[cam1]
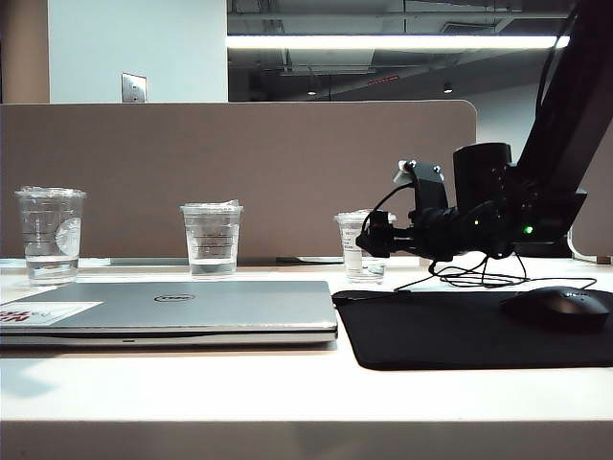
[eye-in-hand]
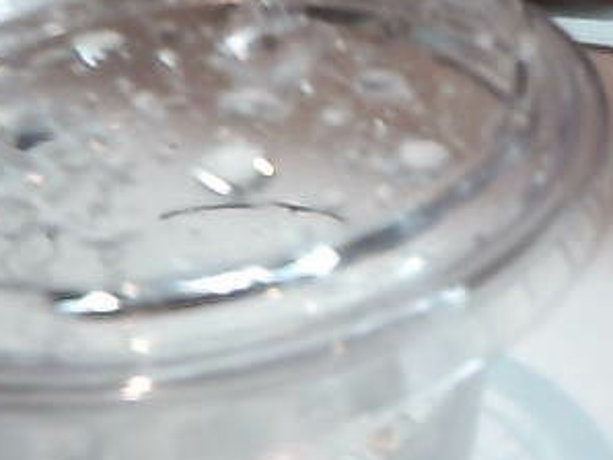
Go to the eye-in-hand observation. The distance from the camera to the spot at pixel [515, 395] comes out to 0.21 m.
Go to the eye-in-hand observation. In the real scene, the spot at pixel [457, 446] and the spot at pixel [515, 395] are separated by 0.02 m, point to point.
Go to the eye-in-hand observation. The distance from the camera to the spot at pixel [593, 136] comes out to 0.30 m.
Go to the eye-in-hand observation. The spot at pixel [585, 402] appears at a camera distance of 0.21 m.
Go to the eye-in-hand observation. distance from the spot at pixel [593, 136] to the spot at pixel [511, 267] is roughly 0.07 m
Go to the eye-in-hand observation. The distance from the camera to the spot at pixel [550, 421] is 0.21 m.
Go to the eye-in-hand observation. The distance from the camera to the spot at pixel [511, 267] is 0.25 m.
